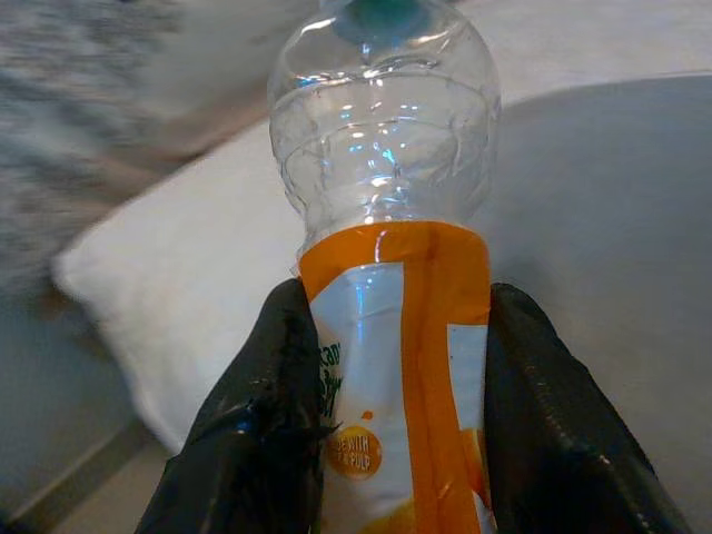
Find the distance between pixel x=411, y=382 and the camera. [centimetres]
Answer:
7.0 cm
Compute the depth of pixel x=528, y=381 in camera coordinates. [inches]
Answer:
2.5 in
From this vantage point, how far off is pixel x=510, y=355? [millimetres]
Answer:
69 mm
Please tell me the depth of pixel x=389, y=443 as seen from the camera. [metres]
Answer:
0.067 m
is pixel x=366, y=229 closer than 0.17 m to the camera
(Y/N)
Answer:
Y
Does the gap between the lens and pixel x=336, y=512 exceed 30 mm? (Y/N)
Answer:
Y
